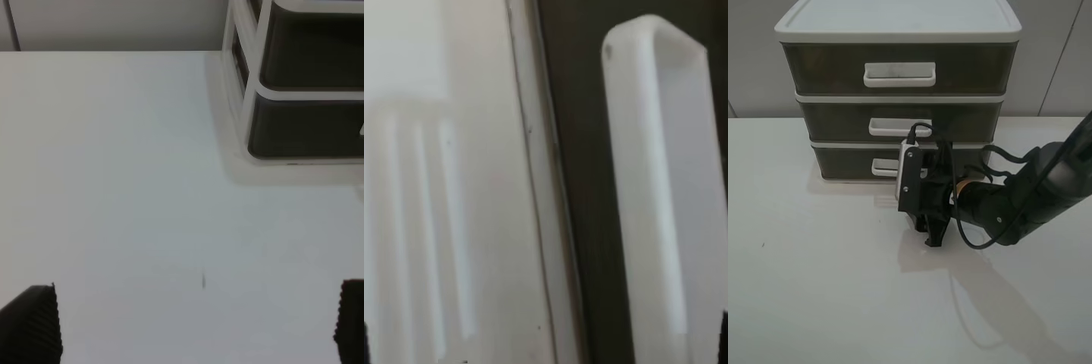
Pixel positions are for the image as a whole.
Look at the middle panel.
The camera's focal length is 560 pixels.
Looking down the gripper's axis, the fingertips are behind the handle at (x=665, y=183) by 1.3 cm.
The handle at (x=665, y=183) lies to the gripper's right.
